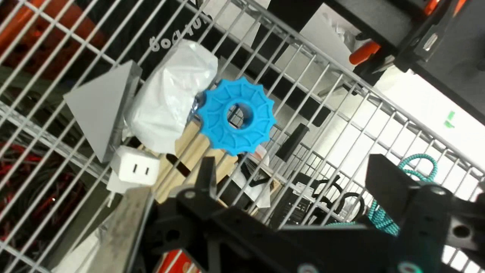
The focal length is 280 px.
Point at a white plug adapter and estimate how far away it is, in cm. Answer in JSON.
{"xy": [135, 165], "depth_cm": 27.7}
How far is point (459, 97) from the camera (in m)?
0.318
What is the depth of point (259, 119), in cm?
29.3
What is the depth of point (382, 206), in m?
0.145
